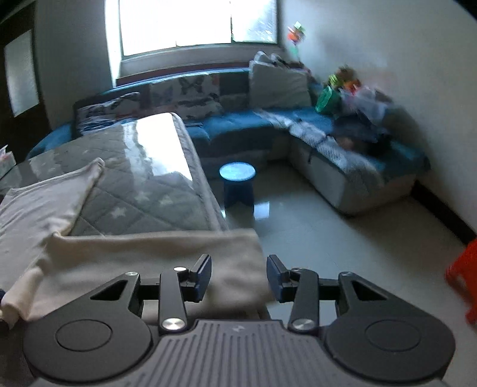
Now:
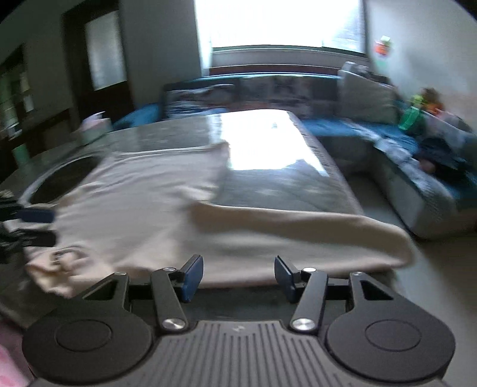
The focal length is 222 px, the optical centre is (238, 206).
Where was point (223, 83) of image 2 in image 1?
[131, 92]
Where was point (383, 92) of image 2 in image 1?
[296, 77]
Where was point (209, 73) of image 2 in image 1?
[120, 83]
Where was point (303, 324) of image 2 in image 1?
on the gripper
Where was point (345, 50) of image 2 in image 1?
[258, 42]
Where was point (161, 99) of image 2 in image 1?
[73, 118]
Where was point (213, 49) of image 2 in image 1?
[123, 58]
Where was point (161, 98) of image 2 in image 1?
[74, 116]
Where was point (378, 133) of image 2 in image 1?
[292, 119]
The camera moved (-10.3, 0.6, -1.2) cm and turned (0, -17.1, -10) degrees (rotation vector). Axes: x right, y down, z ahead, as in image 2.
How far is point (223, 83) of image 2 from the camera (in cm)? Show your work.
In image 1: (131, 92)
Lens distortion: too large to triangulate
Estimated depth ≈ 172.9 cm
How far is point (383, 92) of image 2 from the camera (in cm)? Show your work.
In image 1: (296, 77)
Lens distortion: too large to triangulate
Estimated depth ≈ 150.9 cm
